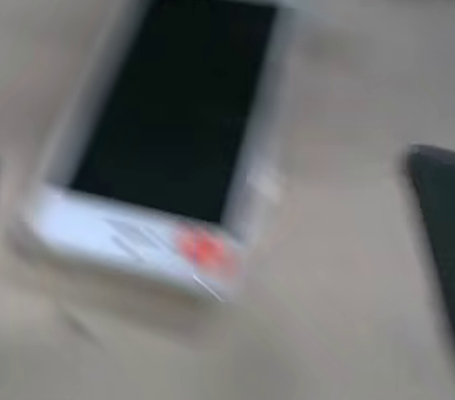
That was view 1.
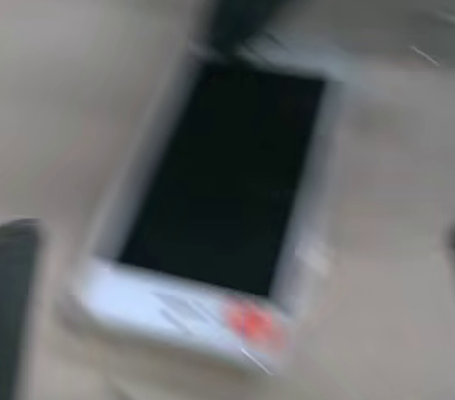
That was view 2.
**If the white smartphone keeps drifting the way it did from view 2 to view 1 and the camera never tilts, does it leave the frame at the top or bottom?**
top

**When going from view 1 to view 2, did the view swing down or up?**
up

